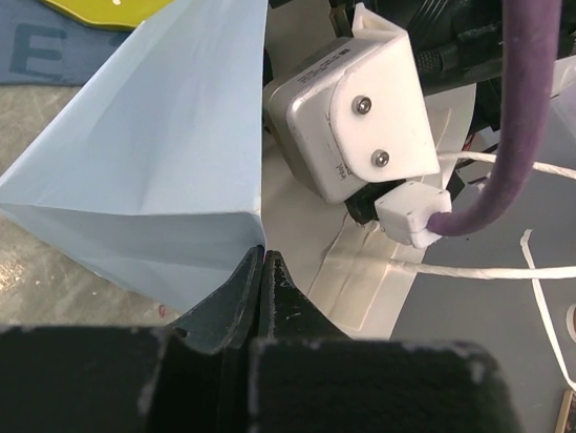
| the spot at (25, 380)/the spot at (62, 300) farther from lens | The spot at (62, 300). |
| line length the spot at (229, 409) to the spot at (62, 300) | 33.7 cm. |
| the spot at (229, 409) z-depth | 5.7 cm. |
| farther from lens, the spot at (558, 141) or the spot at (504, 248) | The spot at (558, 141). |
